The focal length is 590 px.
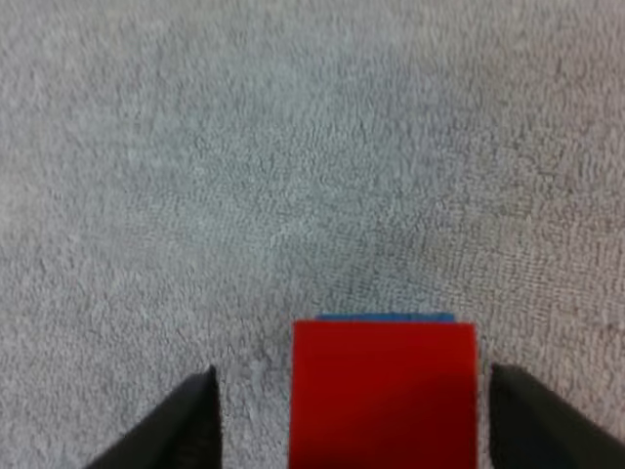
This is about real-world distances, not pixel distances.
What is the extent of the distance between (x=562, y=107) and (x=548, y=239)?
0.155 feet

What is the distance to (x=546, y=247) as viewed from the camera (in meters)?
0.201

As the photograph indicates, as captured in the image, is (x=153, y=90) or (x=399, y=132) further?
(x=153, y=90)

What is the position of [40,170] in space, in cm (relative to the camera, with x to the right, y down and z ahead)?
(-11.3, -3.0, 24.3)

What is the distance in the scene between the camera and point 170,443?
83 millimetres

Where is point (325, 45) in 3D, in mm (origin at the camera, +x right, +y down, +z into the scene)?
(2, -76, 230)

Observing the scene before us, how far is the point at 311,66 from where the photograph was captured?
0.753 ft

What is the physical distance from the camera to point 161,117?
0.238 m

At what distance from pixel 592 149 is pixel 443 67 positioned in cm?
5.9

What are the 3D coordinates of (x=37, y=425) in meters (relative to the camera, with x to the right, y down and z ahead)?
(-0.105, 0.068, 0.224)

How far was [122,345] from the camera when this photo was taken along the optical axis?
22.3cm

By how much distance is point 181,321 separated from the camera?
0.723 feet

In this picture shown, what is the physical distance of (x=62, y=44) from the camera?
9.96 inches

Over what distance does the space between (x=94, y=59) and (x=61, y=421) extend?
14.5 centimetres

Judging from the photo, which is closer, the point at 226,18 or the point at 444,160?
the point at 444,160

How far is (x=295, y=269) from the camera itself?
0.216 metres

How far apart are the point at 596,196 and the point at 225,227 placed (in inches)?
5.14

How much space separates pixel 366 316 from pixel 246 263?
0.169 feet

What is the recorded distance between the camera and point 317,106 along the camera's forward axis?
0.741 ft

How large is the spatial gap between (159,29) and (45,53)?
5.2 cm
